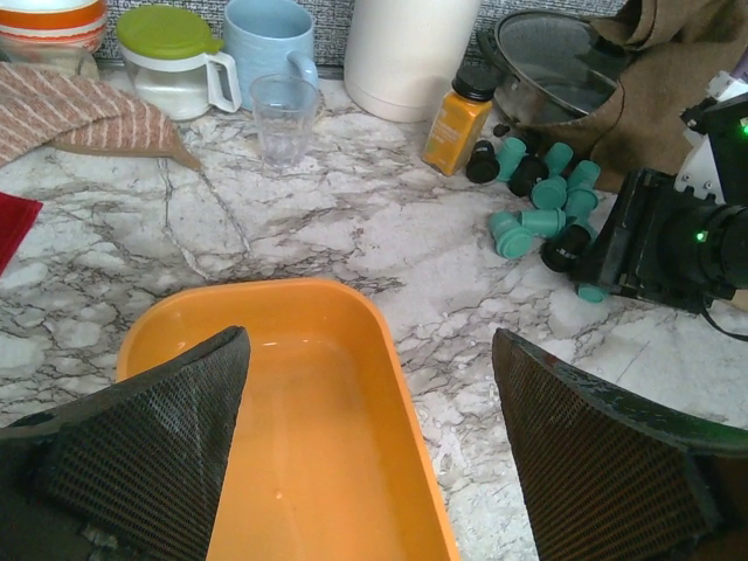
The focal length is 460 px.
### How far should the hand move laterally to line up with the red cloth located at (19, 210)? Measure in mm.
Roughly 284 mm to the left.

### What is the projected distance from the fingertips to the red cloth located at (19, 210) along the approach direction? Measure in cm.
20.0 cm in the pointing direction.

